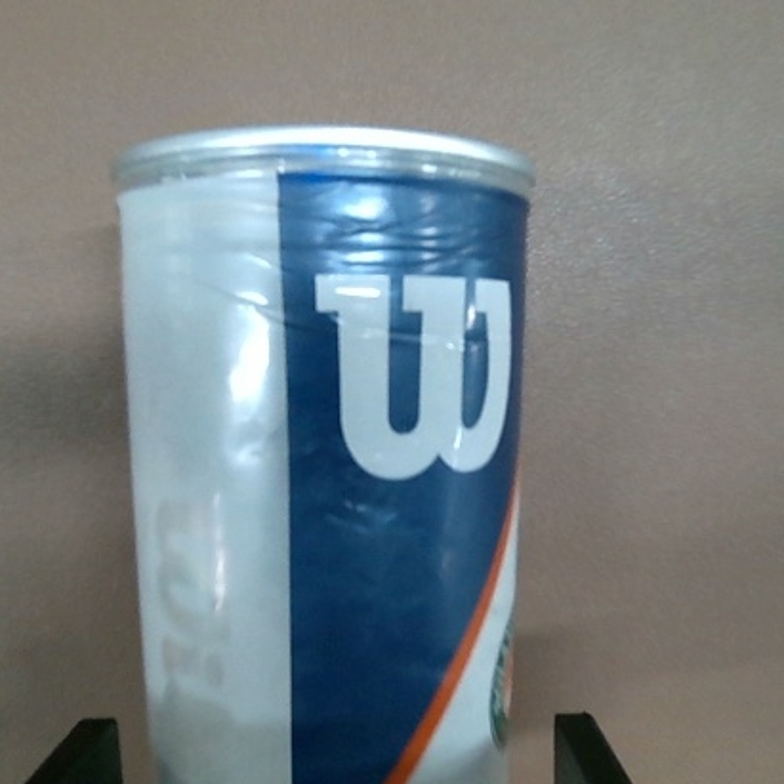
In the gripper's camera frame, the direction toward the can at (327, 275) is up.
